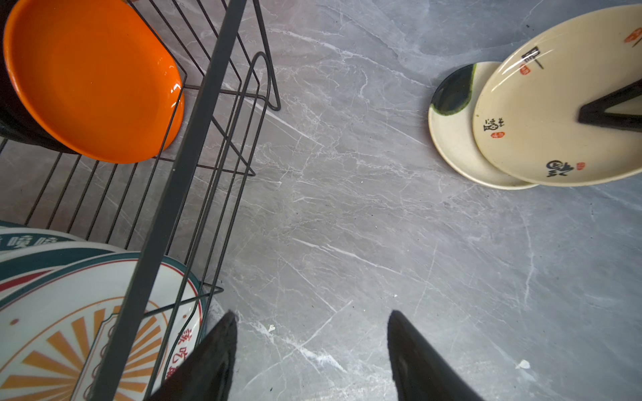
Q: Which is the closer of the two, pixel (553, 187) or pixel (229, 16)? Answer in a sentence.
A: From the camera's viewpoint, the closer of pixel (553, 187) and pixel (229, 16) is pixel (229, 16).
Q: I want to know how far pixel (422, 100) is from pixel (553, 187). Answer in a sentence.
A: distance from pixel (422, 100) to pixel (553, 187) is roughly 17.1 cm
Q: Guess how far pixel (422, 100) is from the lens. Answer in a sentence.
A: From the viewpoint of this photo, pixel (422, 100) is 29.1 cm away.
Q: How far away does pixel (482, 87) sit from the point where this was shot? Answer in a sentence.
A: Pixel (482, 87) lies at roughly 27.6 cm from the camera.
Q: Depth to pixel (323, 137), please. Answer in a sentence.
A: The camera is separated from pixel (323, 137) by 29.0 cm.
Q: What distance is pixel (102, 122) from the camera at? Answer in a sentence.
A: Pixel (102, 122) appears at a camera distance of 23.2 cm.
